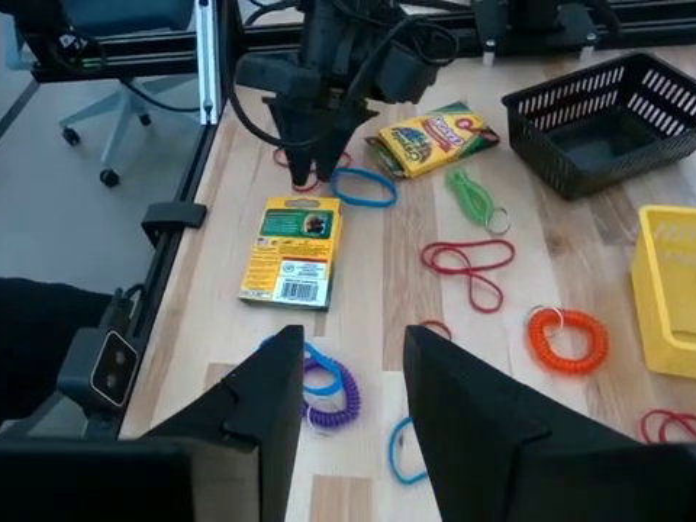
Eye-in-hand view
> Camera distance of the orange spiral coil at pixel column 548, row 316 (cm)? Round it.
34 centimeters.
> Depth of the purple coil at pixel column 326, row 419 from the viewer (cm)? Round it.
32 centimeters.
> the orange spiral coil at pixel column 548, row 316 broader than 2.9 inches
No.
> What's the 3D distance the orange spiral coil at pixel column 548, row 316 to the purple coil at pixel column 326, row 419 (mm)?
179 millimeters.
